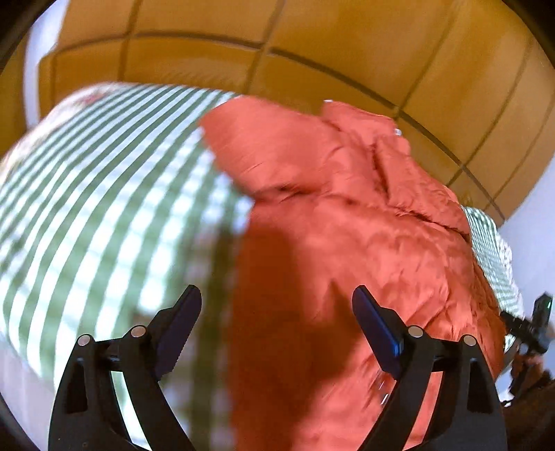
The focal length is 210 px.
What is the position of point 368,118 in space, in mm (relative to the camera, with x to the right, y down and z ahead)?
(175, -223, 352)

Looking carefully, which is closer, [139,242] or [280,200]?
[139,242]

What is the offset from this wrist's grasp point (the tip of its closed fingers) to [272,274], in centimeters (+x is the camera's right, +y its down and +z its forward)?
(-0.5, -0.2, 3.1)

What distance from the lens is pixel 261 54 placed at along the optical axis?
14.03 inches

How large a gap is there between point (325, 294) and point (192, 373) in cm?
11.4

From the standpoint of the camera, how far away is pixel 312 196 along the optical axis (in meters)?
0.221

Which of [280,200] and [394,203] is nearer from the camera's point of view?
[280,200]

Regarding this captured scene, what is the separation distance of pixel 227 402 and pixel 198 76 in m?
0.574

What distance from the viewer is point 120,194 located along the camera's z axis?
168 millimetres

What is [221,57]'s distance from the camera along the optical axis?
0.349 metres

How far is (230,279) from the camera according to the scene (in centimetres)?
16.3

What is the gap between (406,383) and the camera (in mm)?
44

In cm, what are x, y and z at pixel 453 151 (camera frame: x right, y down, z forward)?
(59.2, -27.4, 50.7)

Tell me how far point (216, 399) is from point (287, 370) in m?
0.052

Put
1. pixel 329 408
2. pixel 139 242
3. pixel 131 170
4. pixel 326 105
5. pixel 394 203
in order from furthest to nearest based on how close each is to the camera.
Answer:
pixel 326 105 → pixel 394 203 → pixel 131 170 → pixel 139 242 → pixel 329 408

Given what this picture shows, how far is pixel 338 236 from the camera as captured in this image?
19.9 cm

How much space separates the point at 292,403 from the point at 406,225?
0.819 ft

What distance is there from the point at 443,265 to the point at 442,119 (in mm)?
505

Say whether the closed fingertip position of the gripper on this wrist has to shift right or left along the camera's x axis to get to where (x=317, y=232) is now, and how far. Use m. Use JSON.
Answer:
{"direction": "right", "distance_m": 0.034}

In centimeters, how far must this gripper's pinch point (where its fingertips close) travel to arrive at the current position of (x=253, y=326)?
3.6

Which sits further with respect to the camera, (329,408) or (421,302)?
(421,302)

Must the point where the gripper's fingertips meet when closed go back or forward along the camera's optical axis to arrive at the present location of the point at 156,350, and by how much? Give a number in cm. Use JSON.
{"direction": "back", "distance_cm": 7.1}

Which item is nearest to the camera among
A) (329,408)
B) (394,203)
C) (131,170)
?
(329,408)

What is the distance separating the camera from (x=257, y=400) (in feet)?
0.345

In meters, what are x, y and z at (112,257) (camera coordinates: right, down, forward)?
(-0.134, 0.020, 0.132)

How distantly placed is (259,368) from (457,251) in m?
0.358

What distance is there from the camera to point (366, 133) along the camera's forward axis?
1.165 feet
